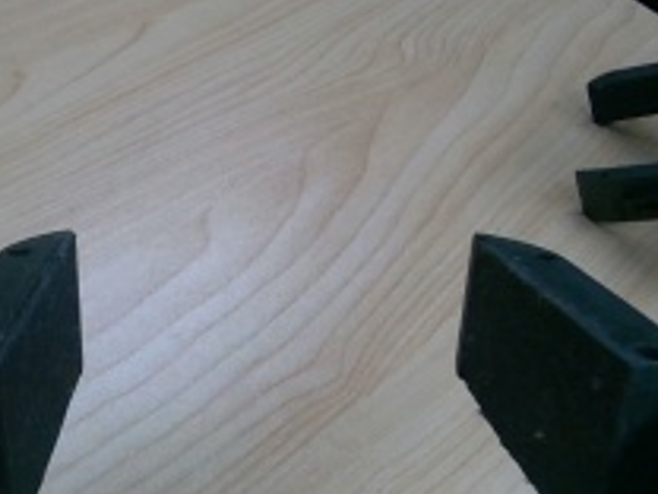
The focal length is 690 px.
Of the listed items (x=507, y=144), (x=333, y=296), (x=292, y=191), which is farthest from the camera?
(x=507, y=144)

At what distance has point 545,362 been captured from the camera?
0.287 feet

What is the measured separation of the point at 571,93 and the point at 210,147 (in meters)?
0.194

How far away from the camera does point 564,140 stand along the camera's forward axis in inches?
13.29

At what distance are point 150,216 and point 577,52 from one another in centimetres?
26.2

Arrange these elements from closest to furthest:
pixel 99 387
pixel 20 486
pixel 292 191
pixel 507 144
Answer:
pixel 20 486, pixel 99 387, pixel 292 191, pixel 507 144

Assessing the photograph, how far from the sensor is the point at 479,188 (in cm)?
29.9

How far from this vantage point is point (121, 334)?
0.206 meters

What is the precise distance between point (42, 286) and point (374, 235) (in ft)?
0.626

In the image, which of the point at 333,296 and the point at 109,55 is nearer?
the point at 333,296

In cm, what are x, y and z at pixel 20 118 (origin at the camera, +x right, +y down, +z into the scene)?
(-11.6, -4.8, 24.2)

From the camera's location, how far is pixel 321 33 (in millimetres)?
330

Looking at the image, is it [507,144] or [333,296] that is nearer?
[333,296]

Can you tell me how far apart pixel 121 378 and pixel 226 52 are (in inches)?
6.41

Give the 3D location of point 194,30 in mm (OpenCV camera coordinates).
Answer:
(-61, -98, 304)

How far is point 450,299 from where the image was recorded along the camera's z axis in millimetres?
258

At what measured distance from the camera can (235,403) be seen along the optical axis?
20.6cm

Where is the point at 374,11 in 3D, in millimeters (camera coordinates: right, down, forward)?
(21, -119, 356)

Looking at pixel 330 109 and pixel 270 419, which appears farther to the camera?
pixel 330 109

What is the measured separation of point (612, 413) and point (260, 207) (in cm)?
18.9

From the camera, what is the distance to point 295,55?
31.4 cm

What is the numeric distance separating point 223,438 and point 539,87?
0.246 metres

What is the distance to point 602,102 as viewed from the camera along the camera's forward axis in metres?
0.344
